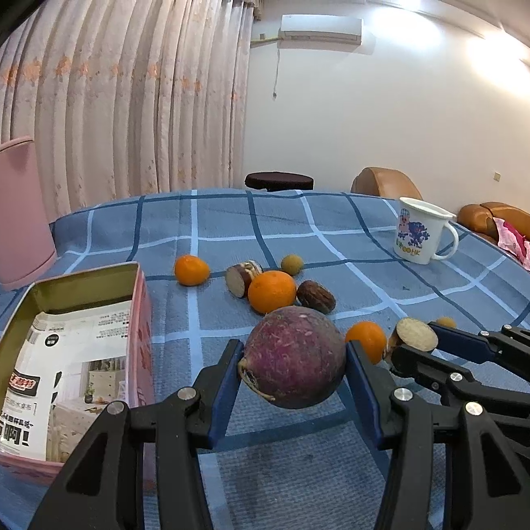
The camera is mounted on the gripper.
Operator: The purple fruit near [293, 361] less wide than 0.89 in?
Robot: Nope
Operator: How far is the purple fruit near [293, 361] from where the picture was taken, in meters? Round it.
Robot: ~0.10 m
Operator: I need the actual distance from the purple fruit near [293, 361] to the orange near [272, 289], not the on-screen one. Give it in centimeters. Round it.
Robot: ~14 cm
